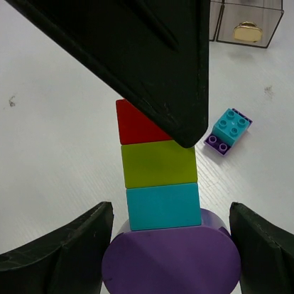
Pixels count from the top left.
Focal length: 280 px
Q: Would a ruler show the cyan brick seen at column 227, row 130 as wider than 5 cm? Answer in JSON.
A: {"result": false}
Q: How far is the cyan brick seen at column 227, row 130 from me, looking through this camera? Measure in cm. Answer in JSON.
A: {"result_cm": 32.8}
